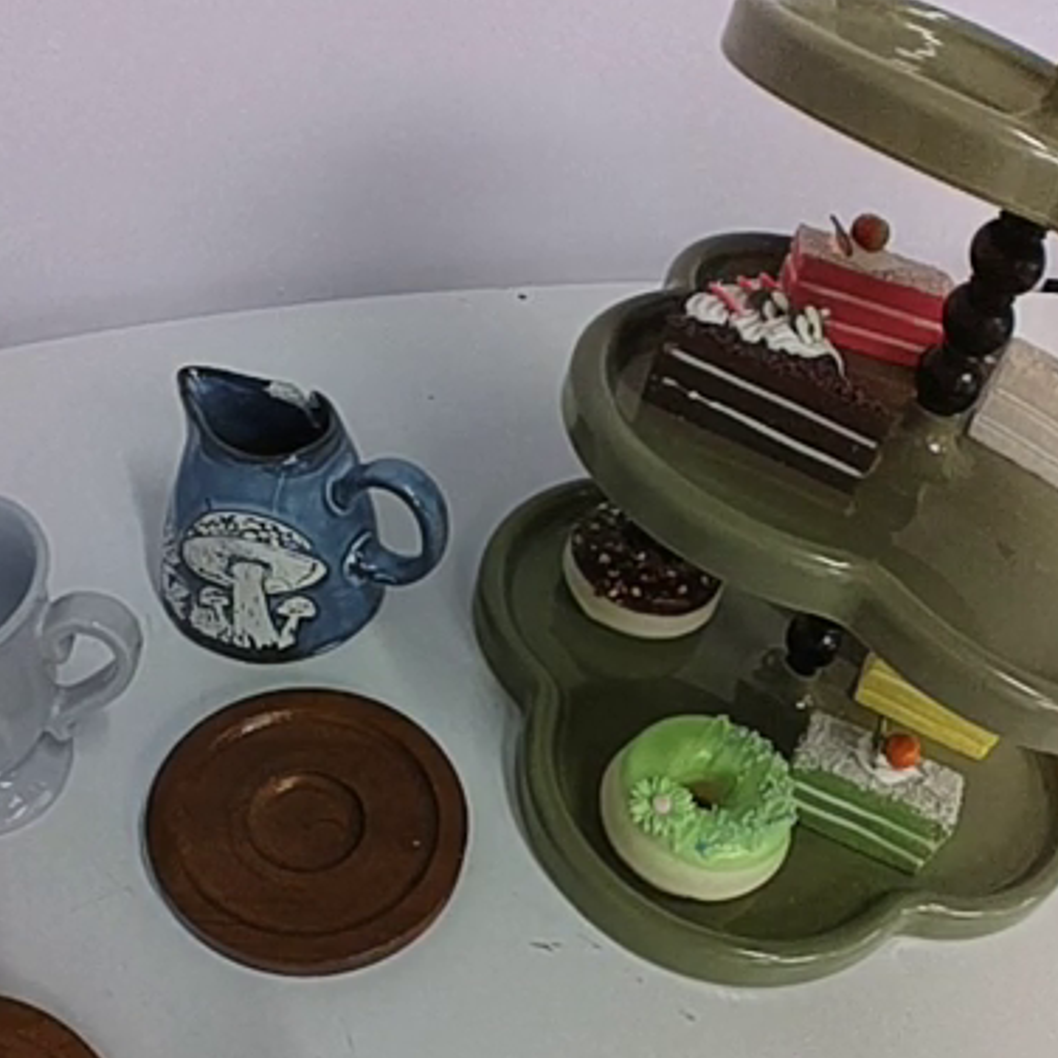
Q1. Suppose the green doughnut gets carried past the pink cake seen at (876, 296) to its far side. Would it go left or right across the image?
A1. right

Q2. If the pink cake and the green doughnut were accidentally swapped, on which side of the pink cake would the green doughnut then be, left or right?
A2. right

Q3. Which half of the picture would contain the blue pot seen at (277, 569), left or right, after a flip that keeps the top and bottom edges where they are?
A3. right

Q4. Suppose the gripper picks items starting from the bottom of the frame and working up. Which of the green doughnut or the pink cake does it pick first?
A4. the green doughnut

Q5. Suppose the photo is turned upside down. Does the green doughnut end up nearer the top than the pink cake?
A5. yes

